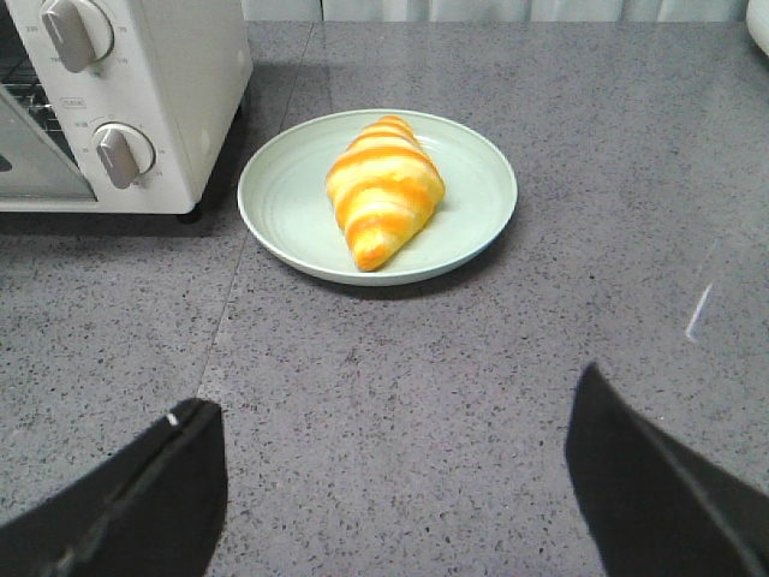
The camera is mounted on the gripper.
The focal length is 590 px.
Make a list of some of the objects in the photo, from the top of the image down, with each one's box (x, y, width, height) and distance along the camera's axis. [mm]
1. white toaster oven: [0, 0, 252, 214]; 340 mm
2. light green plate: [238, 109, 279, 177]; 441 mm
3. yellow croissant: [327, 115, 118, 155]; 389 mm

